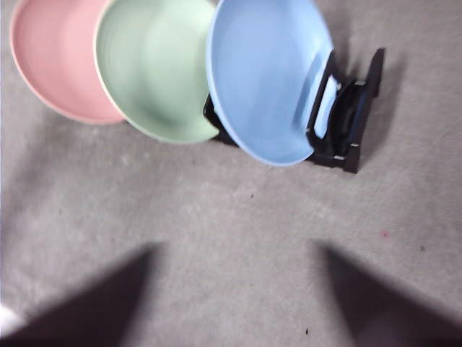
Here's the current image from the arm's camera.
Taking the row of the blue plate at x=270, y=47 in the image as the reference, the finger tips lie below it.
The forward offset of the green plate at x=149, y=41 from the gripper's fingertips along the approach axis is 335 millimeters.
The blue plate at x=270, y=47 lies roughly 293 millimeters from the fingertips.
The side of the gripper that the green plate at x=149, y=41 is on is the left.
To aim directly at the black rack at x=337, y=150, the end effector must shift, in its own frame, down.
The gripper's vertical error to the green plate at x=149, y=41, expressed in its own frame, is 77 millimeters up.
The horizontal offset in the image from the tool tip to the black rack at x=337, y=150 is 119 millimeters right.
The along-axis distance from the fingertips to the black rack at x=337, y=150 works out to 265 millimeters.
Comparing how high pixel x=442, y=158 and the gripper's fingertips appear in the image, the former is higher.
